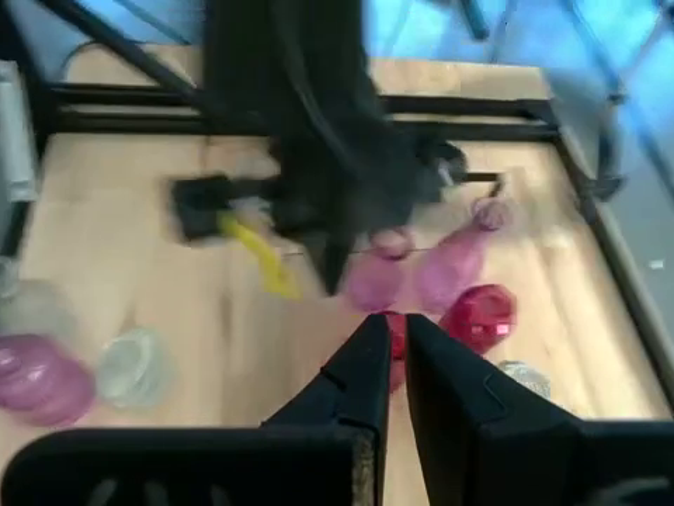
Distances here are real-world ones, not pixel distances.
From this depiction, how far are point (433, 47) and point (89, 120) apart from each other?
2.073m

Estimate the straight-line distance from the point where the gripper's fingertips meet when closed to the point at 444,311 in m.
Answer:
0.386

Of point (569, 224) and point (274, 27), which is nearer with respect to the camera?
point (274, 27)

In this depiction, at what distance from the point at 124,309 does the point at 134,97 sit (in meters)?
0.311

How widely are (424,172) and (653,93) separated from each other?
2.787 meters

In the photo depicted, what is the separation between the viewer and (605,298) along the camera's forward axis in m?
0.582

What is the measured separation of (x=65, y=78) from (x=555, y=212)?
72.0 cm

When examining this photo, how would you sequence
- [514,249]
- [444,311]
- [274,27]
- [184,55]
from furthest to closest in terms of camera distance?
[184,55]
[514,249]
[444,311]
[274,27]

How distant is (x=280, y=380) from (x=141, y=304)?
17.3 centimetres

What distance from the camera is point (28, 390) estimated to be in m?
0.365

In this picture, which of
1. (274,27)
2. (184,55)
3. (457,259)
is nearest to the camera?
(274,27)

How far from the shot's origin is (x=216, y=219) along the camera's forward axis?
0.241 m

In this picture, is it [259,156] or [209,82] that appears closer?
[209,82]

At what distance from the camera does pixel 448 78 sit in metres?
0.766

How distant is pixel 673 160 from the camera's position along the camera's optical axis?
6.770ft

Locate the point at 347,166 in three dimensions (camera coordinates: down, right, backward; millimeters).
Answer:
(-40, 5, -214)

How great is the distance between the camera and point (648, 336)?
553mm

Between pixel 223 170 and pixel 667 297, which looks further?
pixel 667 297

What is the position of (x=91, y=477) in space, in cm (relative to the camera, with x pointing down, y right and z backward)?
(1.8, -1.9, -3.7)

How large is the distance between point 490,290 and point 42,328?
41.4cm

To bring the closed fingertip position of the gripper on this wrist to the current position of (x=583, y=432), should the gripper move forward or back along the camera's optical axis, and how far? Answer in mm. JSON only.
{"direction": "back", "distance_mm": 73}

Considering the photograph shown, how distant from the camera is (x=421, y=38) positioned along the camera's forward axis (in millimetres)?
2323

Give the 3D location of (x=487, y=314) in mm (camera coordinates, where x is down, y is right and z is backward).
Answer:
(48, 120, -356)

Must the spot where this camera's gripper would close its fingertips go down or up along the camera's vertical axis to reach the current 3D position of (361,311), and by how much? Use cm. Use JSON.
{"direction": "down", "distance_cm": 4.1}

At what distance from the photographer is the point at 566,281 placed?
58.9cm

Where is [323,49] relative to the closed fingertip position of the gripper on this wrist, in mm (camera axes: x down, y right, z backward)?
(-90, -20, -52)

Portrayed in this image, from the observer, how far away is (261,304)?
521 mm
